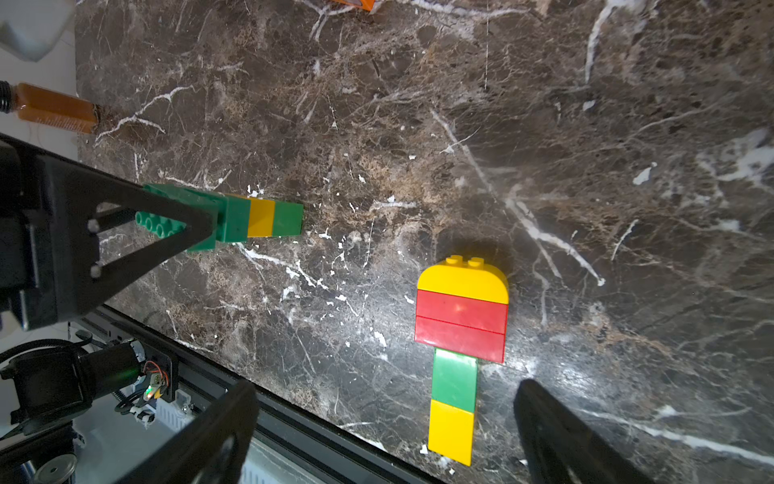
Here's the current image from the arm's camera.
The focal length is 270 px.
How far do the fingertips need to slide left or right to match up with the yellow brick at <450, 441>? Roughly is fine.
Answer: Probably 2 in right.
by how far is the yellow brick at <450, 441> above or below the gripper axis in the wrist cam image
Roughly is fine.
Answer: Roughly 5 in down.
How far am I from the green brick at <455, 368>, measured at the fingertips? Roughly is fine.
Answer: That's about 5 in.
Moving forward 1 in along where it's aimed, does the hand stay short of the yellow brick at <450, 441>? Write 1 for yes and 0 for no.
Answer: 1
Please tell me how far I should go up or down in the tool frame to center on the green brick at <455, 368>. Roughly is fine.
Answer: Go 3 in down.
